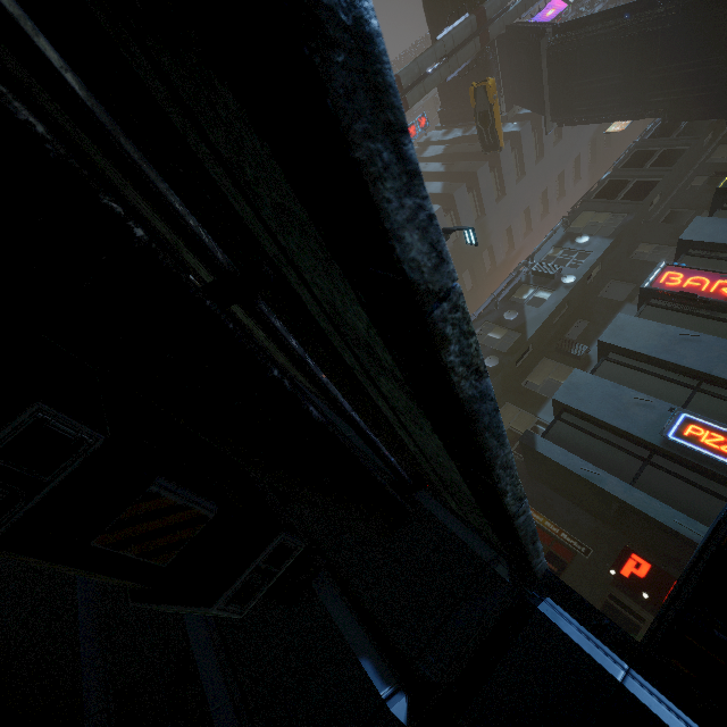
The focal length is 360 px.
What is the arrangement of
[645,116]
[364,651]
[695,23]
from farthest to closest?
[645,116]
[695,23]
[364,651]

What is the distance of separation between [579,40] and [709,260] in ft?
54.9

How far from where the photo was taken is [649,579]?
10953 mm

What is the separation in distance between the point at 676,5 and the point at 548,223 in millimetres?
21335

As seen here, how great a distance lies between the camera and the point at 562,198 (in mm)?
38812

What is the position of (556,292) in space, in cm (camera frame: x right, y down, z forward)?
(937, -345, 1769)

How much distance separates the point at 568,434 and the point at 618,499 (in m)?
2.42

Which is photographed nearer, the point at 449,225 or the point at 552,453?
the point at 552,453

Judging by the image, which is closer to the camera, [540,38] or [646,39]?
[646,39]

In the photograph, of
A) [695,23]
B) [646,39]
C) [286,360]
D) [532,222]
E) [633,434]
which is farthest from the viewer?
[532,222]

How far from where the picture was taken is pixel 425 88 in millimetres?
24906

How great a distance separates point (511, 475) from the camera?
1.37m

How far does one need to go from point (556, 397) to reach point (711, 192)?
55.6ft

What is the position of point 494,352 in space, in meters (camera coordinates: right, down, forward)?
(6.14, -0.50, 17.00)

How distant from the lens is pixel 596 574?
11.7m

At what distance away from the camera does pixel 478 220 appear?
32.2 metres

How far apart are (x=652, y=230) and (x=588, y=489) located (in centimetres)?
1619

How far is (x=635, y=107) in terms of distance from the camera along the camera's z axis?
2178 cm

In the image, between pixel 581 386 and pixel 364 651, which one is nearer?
pixel 364 651

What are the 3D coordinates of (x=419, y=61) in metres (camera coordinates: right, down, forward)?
(3.70, -19.86, 23.94)

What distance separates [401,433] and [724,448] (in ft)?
39.4

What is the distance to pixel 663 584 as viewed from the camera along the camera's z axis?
1076 cm

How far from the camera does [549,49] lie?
22719mm
